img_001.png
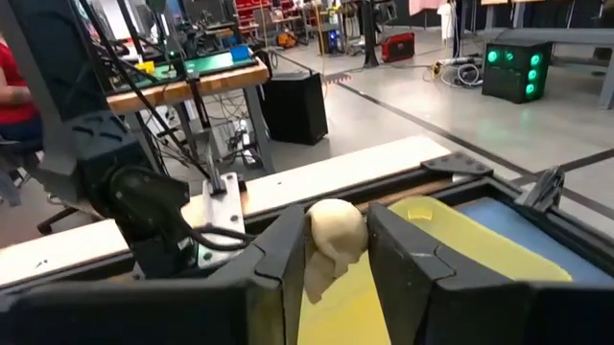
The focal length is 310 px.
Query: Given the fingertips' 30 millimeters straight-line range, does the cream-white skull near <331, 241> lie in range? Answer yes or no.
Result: yes
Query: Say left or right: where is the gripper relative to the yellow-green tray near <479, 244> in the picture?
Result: left
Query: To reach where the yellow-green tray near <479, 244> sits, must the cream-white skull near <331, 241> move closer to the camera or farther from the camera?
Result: farther
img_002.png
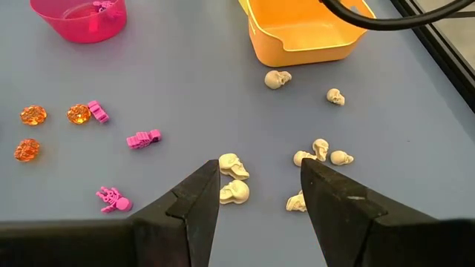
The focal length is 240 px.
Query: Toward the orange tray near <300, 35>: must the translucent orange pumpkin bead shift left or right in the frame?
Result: right
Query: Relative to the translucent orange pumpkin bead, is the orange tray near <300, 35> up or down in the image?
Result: up
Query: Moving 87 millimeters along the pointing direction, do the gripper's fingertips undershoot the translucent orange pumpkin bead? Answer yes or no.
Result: yes
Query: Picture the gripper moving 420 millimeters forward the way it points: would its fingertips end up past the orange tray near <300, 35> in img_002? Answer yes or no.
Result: yes
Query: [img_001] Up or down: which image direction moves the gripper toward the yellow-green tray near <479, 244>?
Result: down
